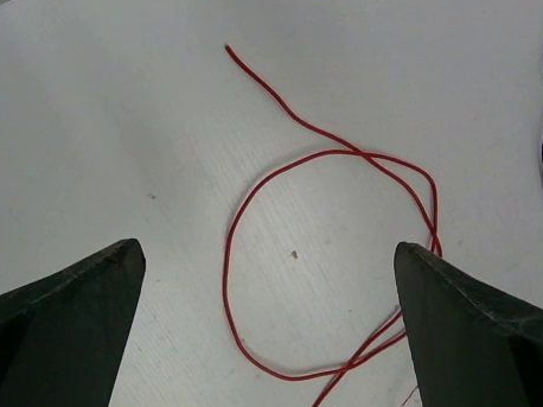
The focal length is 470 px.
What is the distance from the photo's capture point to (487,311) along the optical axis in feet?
0.285

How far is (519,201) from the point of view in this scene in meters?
0.420

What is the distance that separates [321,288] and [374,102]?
0.517 feet

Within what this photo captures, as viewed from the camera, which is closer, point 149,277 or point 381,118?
point 149,277

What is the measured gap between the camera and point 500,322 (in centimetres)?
8.1

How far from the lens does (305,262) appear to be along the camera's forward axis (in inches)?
14.86

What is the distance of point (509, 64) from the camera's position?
15.69 inches

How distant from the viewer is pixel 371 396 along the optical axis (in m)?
0.408

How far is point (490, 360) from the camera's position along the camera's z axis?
0.260 feet

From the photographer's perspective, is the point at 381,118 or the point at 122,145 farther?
the point at 381,118

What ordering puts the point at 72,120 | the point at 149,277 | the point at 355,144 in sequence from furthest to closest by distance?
the point at 355,144
the point at 149,277
the point at 72,120

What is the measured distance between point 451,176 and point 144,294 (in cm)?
27.2

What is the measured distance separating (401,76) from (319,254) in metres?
0.160

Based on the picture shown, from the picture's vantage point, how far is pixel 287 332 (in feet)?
1.251

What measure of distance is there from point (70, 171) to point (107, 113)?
48mm

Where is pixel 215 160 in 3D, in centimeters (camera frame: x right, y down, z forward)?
(-4.2, -3.2, 35.0)

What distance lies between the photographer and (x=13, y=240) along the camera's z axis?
32.4 centimetres

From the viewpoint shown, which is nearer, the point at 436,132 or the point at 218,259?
the point at 218,259

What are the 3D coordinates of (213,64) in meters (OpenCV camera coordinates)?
(-0.042, -0.101, 0.341)

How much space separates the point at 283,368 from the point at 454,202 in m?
0.204

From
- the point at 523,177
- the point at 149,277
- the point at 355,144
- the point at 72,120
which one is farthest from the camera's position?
the point at 523,177

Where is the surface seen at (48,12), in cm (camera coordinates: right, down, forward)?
(-14.9, -12.7, 31.1)

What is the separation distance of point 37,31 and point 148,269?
0.591ft
